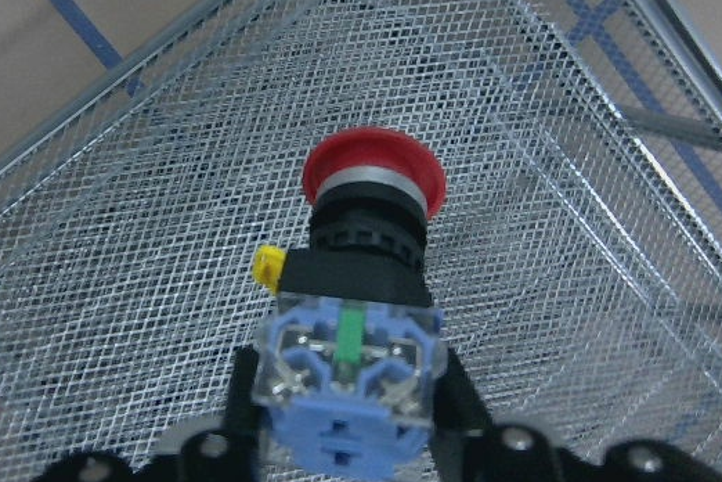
required vertical TCP shift to the button near [367, 237], wrist frame:
4 centimeters up.
depth of the button near [367, 237]:
16 centimeters.
